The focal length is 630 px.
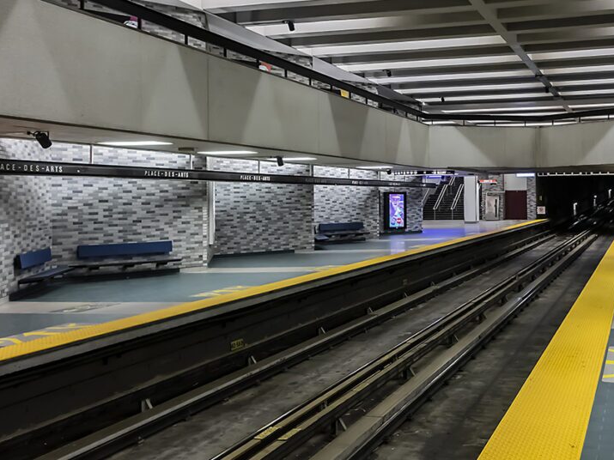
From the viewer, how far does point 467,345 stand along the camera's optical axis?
8331mm

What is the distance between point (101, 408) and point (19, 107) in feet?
11.1

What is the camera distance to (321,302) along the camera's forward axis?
1059cm

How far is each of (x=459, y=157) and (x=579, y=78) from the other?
4.17m

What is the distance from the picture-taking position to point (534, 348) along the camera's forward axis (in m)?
8.72

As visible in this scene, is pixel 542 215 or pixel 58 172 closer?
pixel 58 172

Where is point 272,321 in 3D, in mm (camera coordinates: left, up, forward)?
(493, -1330, 9185)

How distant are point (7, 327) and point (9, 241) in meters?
3.01

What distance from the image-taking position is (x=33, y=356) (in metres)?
5.63

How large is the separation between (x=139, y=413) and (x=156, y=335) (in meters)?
0.91

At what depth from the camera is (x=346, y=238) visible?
23.6 m

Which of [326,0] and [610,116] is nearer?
[326,0]

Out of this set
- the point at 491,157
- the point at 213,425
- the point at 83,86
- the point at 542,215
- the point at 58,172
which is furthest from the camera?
the point at 542,215

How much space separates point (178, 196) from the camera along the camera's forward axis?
51.7ft

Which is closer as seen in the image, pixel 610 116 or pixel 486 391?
pixel 486 391

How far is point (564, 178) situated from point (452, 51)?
34.2m

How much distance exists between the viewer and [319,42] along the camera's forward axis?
554 inches

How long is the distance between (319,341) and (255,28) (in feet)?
24.5

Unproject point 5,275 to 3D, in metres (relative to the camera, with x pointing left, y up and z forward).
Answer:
(5.18, -0.78, 11.27)

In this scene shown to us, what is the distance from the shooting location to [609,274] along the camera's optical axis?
527 inches

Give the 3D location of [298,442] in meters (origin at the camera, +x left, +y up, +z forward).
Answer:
(0.07, -1.82, 5.38)

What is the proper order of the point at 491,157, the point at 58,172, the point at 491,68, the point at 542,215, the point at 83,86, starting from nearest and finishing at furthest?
the point at 83,86, the point at 58,172, the point at 491,68, the point at 491,157, the point at 542,215

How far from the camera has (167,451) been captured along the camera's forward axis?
5.53 m
